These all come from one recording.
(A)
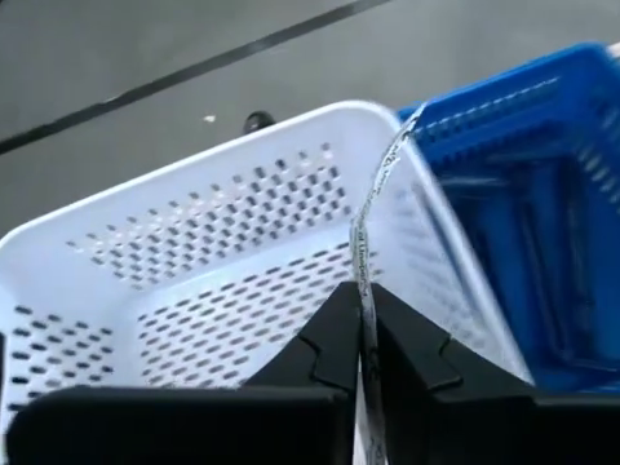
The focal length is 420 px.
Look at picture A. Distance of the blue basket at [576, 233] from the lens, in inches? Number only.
8.2

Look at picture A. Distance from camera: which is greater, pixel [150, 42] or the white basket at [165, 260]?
pixel [150, 42]

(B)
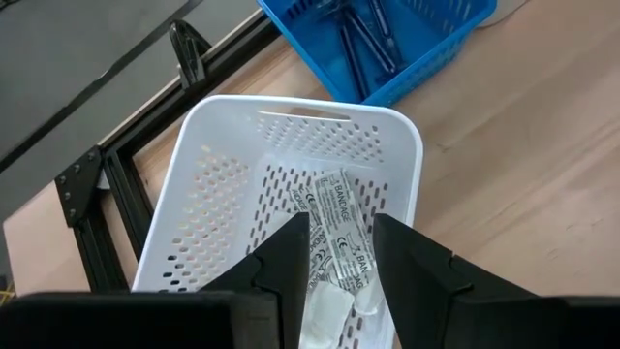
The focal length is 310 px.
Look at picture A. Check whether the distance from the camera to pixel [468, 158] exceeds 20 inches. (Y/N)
N

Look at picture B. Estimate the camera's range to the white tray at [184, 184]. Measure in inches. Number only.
8.0

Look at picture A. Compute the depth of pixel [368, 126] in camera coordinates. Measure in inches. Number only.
6.9

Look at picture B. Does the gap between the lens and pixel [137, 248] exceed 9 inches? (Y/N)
Y

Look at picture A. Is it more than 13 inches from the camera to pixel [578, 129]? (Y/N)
N

